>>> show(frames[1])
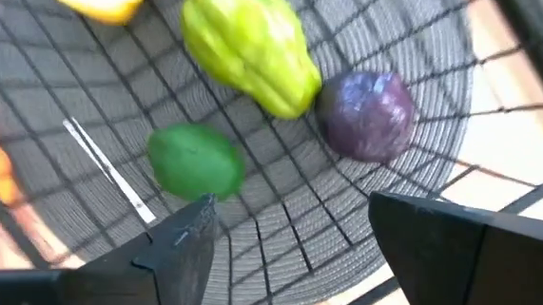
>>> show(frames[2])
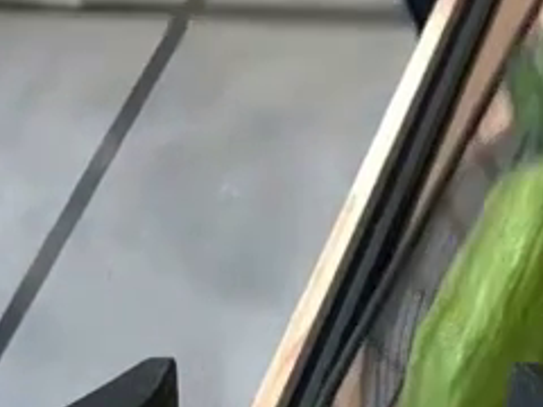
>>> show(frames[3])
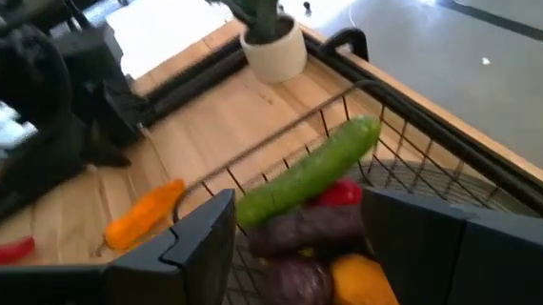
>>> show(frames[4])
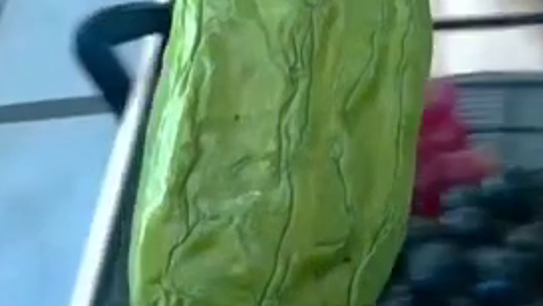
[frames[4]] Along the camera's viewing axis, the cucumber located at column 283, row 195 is 3 inches out.
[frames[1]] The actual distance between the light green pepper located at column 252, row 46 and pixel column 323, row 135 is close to 3 inches.
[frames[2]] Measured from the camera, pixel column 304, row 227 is 61 inches away.
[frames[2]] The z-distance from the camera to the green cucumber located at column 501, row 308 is 9 inches.
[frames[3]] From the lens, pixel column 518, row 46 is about 60 inches away.
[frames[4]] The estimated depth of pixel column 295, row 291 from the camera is 3 inches.
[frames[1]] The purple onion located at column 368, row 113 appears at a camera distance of 8 inches.
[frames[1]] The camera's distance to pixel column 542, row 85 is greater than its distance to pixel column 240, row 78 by 2 inches.
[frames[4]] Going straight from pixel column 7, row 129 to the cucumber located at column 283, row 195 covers 77 inches.
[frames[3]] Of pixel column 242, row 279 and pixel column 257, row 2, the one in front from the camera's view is pixel column 242, row 279.
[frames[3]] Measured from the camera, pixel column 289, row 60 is 20 inches away.
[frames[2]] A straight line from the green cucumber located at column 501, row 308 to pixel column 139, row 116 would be 73 inches long.
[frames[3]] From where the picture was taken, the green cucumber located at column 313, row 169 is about 11 inches away.
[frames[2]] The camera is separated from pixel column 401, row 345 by 15 inches.
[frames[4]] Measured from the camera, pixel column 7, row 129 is 74 inches away.
